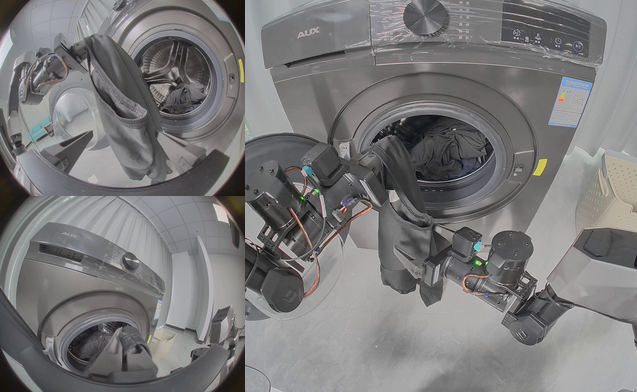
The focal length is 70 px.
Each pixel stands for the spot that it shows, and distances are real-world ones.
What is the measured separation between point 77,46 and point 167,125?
0.354m

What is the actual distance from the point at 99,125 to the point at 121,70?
0.926 ft

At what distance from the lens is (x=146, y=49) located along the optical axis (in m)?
0.172

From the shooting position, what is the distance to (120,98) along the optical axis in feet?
0.266

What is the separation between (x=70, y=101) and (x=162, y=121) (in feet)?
1.329

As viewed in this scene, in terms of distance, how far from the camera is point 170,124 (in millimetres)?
215

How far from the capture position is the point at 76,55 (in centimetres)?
10.2

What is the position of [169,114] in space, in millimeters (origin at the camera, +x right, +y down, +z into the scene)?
(217, 78, 262)

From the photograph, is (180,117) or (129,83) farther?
(180,117)

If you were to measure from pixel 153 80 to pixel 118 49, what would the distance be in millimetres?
445

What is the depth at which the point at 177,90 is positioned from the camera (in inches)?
10.62

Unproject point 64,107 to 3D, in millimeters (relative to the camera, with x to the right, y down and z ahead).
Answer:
(-271, 44, 241)

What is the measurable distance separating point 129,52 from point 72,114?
35.3 cm

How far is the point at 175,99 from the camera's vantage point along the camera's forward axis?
269 millimetres

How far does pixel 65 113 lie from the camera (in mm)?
248

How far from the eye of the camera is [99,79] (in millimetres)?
87

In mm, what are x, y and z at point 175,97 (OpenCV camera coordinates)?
(251, -1, 259)

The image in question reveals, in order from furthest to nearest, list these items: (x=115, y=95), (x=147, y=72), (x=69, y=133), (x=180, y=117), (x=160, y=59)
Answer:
(x=147, y=72), (x=160, y=59), (x=69, y=133), (x=180, y=117), (x=115, y=95)

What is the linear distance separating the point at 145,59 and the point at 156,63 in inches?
3.59

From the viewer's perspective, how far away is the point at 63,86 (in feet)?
0.762

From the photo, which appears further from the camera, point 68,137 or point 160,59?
point 160,59

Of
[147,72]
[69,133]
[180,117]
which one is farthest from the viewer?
[147,72]

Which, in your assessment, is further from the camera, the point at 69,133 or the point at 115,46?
the point at 69,133
